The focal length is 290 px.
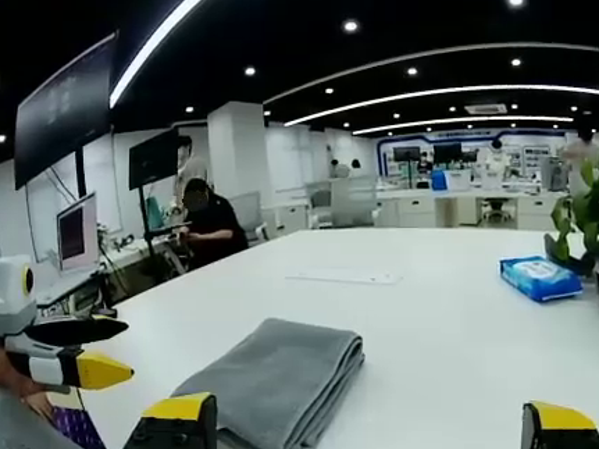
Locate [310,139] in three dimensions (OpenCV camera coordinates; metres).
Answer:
(0.182, -1.834, 6.189)

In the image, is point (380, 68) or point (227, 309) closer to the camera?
point (227, 309)

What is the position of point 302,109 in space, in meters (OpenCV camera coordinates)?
(-0.034, -2.309, 5.583)

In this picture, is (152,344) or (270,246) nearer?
(152,344)

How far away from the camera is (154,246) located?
208.5cm

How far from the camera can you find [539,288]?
0.36 meters

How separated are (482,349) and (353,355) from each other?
0.556ft

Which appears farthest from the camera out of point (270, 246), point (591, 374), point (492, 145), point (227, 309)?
point (492, 145)

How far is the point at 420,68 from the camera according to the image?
390.8cm

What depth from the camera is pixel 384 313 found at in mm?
457

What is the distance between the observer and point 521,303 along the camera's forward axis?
374 millimetres

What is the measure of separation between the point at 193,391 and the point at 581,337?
0.50 m

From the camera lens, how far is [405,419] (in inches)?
8.67

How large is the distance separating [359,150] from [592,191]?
6.00 metres

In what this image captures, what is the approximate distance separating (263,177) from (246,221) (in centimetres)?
212.3

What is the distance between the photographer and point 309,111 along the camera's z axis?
5.59 metres

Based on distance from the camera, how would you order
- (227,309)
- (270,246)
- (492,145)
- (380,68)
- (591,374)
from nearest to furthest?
(591,374) < (227,309) < (270,246) < (380,68) < (492,145)

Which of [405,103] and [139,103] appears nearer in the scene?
[139,103]

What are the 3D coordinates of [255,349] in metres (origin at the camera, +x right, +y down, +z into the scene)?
(-0.060, 0.150, 0.337)

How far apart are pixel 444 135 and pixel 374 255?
216.48 inches

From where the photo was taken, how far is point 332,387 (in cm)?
26.9

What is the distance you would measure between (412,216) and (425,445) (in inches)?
105.30

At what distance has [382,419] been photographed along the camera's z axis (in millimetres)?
227
